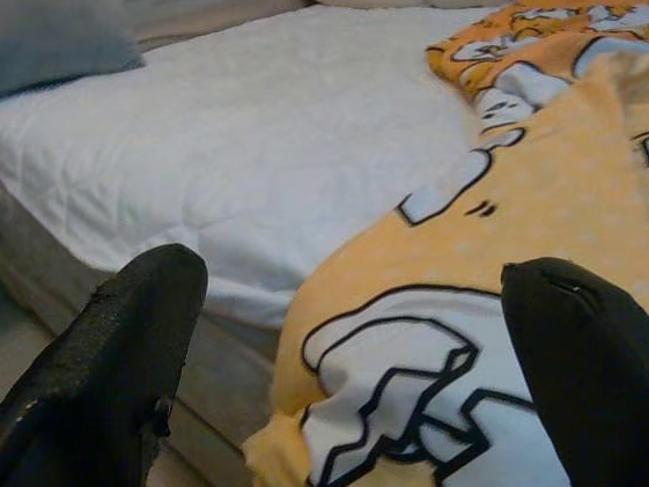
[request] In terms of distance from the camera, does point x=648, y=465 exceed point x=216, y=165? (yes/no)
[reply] no
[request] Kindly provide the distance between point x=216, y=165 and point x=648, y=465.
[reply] 58.6 centimeters
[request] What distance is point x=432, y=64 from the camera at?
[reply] 84.7 centimeters
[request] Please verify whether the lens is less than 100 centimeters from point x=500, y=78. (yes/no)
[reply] yes
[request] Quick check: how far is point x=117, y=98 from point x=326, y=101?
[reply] 41.3 centimeters
